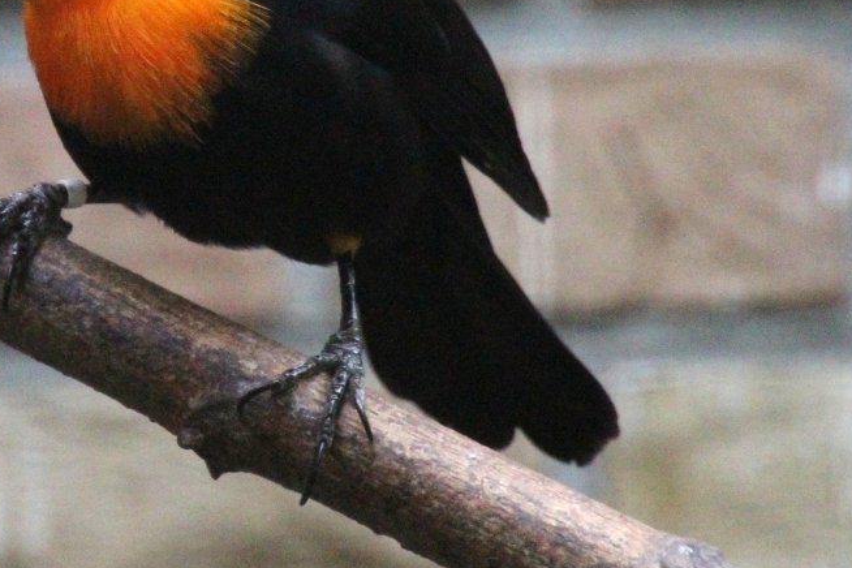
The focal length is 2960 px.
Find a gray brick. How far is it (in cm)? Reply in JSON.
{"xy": [680, 184], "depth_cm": 69.3}
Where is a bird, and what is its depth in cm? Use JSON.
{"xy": [259, 89], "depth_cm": 59.6}
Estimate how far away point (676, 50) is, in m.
0.686
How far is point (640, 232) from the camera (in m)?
0.691
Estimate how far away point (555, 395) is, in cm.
64.0
